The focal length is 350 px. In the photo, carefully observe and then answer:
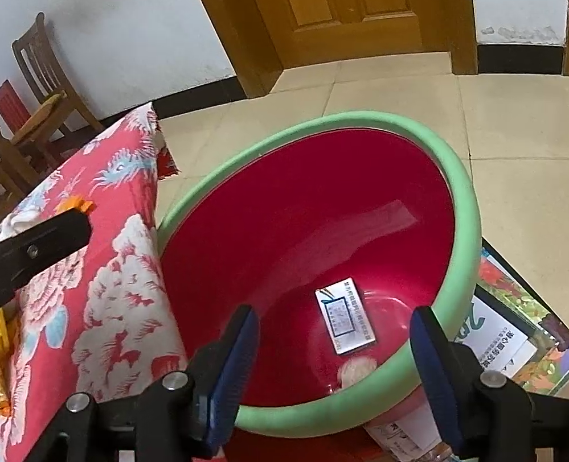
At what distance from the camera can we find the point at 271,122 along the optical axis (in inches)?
51.93

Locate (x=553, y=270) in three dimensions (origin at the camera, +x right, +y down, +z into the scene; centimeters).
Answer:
(57.7, 9.1, 59.3)

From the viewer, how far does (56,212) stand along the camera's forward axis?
1.136ft

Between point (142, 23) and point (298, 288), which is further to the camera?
point (142, 23)

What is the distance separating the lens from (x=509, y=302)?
35.3 centimetres

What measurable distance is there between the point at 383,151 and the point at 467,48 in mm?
1094

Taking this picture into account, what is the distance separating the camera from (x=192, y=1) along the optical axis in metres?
1.16

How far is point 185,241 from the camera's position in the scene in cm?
30.4

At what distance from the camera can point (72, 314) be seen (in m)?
0.23

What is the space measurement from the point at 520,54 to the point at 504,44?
7.7cm

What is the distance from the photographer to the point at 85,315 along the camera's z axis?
0.717ft

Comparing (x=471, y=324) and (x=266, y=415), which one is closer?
(x=266, y=415)

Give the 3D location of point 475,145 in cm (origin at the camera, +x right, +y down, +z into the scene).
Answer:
(54.2, -24.7, 87.7)

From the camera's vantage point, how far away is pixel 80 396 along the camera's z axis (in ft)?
0.23

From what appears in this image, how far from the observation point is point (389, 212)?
0.32 metres

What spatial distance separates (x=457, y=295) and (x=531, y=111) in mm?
1083

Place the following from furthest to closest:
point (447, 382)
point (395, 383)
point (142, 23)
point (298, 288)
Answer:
point (142, 23) → point (298, 288) → point (395, 383) → point (447, 382)

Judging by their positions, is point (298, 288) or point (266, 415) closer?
point (266, 415)

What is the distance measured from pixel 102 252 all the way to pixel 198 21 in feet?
4.40

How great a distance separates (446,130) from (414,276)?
75.6cm

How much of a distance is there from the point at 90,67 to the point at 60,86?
8.14 inches

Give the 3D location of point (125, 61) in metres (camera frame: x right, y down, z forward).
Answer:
(-0.826, -0.829, 1.479)

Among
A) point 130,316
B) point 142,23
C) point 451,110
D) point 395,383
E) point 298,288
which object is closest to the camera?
point 395,383
